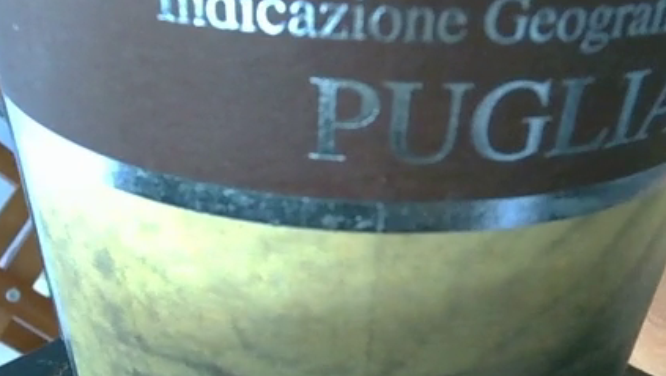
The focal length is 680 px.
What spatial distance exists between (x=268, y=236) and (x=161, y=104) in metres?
0.013

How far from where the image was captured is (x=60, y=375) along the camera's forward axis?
95mm

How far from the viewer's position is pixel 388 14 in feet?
0.153

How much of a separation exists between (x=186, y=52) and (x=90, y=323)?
34 millimetres

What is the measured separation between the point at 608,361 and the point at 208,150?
4.9cm

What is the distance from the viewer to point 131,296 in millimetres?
63

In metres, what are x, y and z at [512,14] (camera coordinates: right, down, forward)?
(0.012, -0.012, 0.047)

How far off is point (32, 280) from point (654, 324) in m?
0.345

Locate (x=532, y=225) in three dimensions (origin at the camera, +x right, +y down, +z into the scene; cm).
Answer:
(1.7, 0.3, 5.6)

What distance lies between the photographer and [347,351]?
0.059 meters

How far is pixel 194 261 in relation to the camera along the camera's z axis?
0.058 meters

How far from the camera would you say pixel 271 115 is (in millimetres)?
50

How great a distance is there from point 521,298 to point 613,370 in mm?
24

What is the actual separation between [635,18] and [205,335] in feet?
0.144

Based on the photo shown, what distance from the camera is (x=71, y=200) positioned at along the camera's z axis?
63 mm

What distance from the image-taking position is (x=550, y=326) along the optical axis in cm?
6.2

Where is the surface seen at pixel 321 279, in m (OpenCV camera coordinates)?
(-0.001, 0.008, 0.056)

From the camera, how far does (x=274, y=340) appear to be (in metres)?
0.060
